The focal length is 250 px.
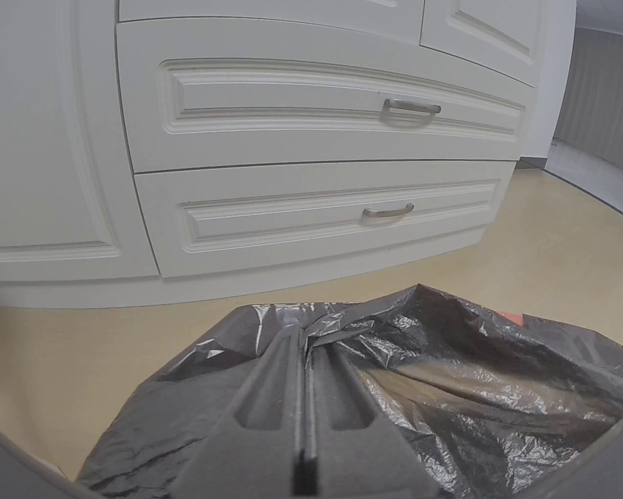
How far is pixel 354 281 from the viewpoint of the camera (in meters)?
0.538

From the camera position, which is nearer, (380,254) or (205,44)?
(205,44)

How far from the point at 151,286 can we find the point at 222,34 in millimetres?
401

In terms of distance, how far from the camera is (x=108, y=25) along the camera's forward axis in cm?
15.4

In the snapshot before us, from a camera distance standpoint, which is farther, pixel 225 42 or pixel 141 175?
pixel 141 175

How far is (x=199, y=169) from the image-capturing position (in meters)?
0.298

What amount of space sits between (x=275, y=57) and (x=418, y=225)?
416mm

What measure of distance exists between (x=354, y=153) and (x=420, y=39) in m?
0.202

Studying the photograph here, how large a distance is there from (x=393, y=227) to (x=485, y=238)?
0.443m

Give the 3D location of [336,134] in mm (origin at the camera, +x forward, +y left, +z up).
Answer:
(326, -36, 158)

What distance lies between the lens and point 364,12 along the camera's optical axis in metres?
0.230

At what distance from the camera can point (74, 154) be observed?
0.226 m

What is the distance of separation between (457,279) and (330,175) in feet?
1.350

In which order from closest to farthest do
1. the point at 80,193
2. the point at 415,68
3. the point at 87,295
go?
the point at 80,193, the point at 415,68, the point at 87,295

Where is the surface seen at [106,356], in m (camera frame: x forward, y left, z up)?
(0.334, 0.327, -0.190)

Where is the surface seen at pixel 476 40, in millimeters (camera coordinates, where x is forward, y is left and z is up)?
(290, -289, 338)

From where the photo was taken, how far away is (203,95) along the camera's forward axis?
0.794 feet

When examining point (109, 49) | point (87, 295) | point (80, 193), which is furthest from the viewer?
point (87, 295)

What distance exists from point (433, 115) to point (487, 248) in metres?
0.497

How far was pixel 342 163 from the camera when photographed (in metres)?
0.359

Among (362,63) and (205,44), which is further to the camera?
(362,63)

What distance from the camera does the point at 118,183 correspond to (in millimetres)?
271

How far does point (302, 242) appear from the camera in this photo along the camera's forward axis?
1.409 feet
